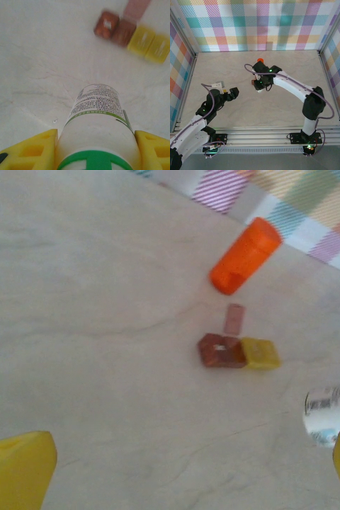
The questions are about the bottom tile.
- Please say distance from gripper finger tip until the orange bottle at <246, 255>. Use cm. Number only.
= 32.8
